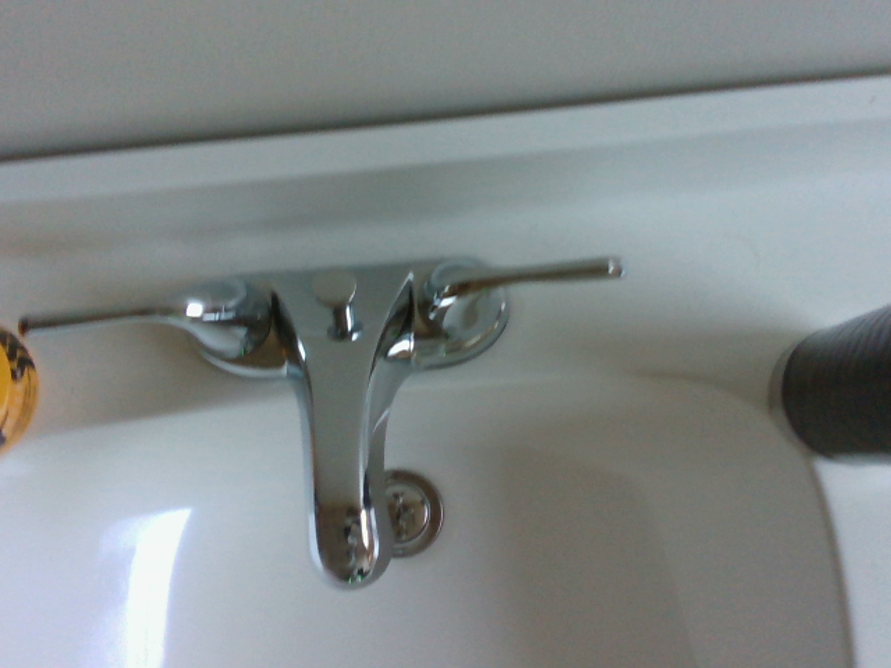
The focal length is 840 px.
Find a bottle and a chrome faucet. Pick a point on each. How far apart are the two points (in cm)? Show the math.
Bottle: at (841, 397), depth ≈ 33.2 cm
Chrome faucet: at (341, 416), depth ≈ 32.0 cm
Offset across the image ≈ 19.4 cm
Depth offset = 33.2 - 32.0 = 1.2 cm
Distance = √(offset across the image² + depth offset²) = √(19.4² + 1.2²) = 19.4 cm
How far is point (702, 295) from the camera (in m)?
0.39
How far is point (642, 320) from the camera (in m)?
0.39
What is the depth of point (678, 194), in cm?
39.4
